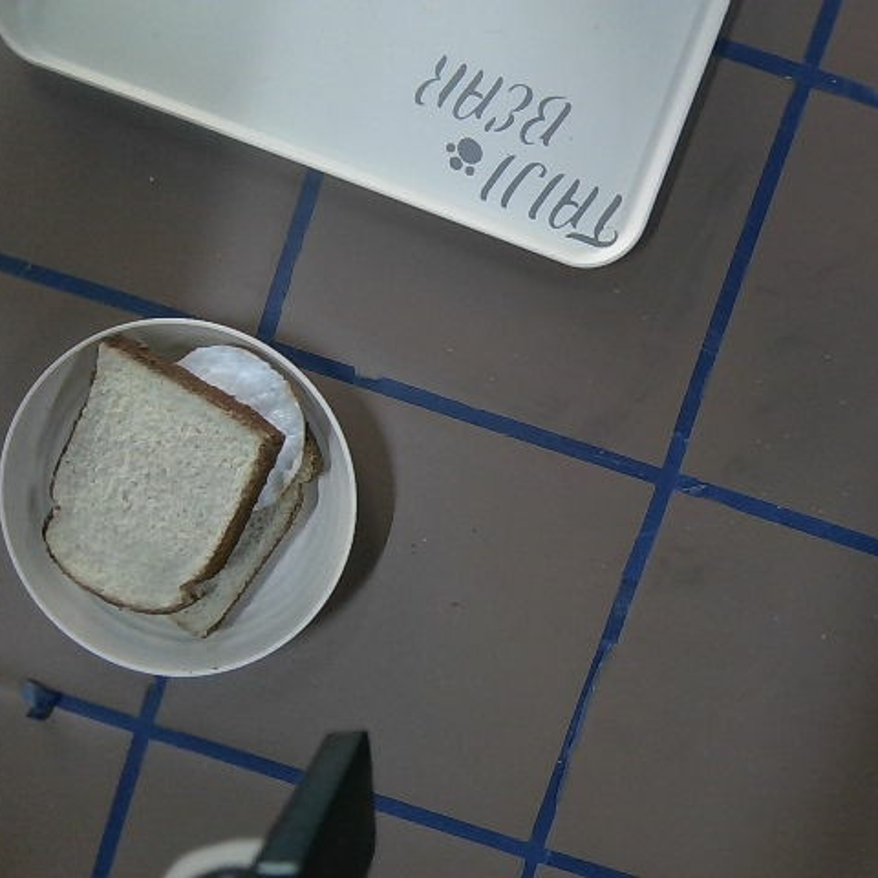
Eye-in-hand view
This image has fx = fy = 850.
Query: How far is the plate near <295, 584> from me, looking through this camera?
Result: Around 48.5 cm
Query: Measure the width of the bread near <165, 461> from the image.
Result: Around 10.8 cm
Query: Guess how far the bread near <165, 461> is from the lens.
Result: Around 45.1 cm
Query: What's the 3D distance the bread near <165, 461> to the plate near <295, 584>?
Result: Around 9.8 cm
